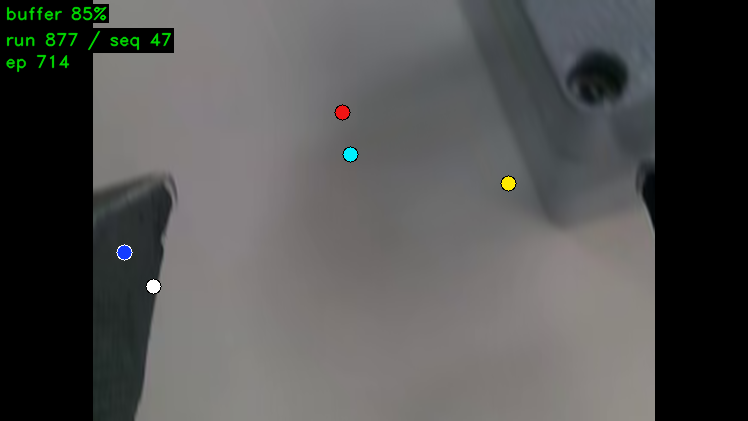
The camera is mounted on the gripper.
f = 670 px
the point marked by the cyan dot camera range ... 16 cm
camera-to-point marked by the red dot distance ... 16 cm
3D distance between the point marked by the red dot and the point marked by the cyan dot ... 1 cm
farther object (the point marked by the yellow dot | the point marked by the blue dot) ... the point marked by the yellow dot
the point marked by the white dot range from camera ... 9 cm
